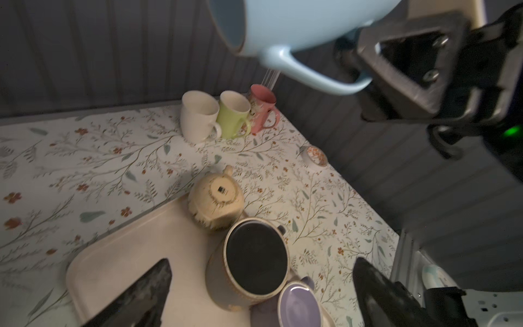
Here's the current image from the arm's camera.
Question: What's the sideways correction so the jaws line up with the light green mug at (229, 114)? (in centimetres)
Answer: 7.8 to the left

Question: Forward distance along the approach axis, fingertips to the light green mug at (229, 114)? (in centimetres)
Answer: 39.9

